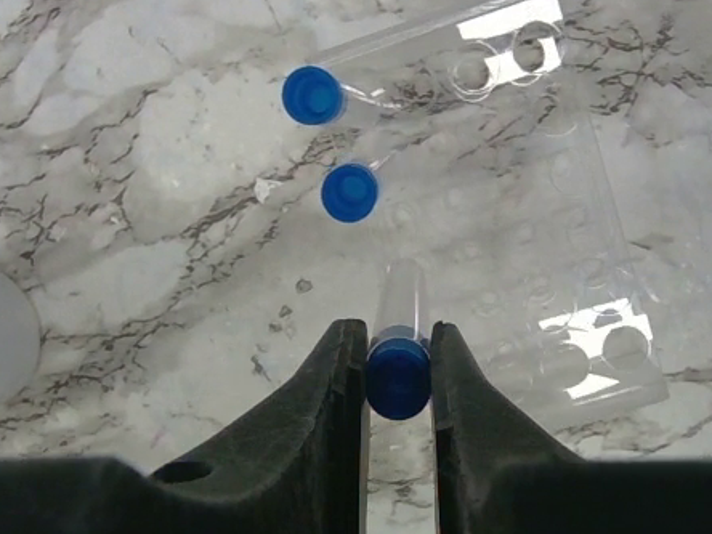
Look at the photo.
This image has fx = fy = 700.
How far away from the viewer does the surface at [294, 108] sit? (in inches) approximately 6 in
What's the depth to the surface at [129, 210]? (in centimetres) approximately 26 cm
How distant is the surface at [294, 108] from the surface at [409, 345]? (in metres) approximately 0.06 m
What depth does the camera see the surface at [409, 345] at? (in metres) approximately 0.13 m
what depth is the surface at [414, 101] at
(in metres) approximately 0.23 m
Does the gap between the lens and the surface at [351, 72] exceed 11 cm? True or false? true
